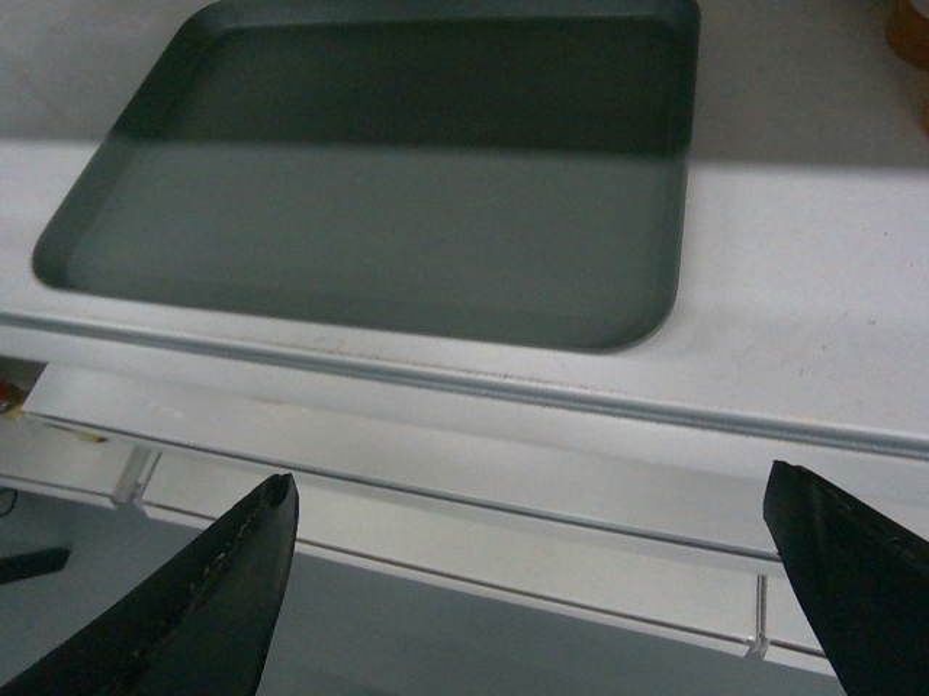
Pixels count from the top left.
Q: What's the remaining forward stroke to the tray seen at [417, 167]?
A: 257 mm.
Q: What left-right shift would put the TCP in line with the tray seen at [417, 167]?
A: Left 46 mm.
